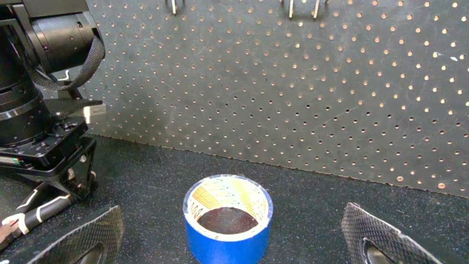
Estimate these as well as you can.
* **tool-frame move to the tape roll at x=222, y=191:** Left: 0.015 metres / down: 0.114 metres / forward: 0.139 metres
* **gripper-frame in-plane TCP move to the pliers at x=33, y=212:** Left: 0.237 metres / down: 0.139 metres
